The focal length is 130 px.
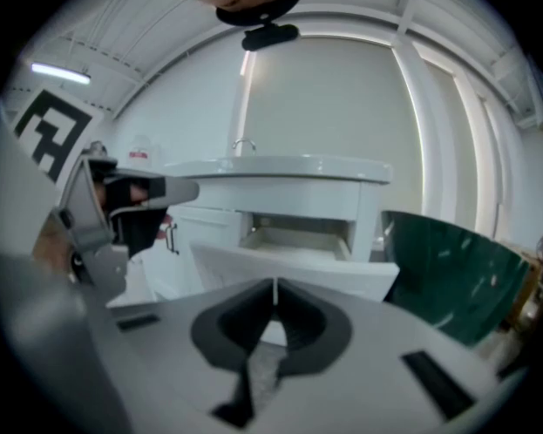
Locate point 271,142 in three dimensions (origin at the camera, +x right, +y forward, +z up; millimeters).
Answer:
(-1, 959, 596)

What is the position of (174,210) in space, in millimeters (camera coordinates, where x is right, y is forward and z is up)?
(-359, 421, 24)

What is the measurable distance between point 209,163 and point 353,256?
0.464 metres

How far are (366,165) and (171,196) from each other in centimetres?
36.8

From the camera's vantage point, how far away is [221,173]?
0.336m

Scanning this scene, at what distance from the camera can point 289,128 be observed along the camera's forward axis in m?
0.908

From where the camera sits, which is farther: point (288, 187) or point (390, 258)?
point (390, 258)

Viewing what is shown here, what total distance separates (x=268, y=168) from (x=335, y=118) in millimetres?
947

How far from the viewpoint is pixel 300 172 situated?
0.959 ft

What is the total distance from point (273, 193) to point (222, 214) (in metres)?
0.161

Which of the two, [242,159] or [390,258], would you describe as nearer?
[242,159]

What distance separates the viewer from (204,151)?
2.995ft

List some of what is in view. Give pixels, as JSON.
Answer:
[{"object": "dark green tub", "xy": [454, 257]}]

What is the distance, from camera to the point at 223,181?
358 millimetres

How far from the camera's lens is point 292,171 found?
0.971 ft

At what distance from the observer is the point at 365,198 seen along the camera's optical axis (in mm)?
271

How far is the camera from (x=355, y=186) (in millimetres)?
275

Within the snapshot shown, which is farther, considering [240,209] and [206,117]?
[206,117]
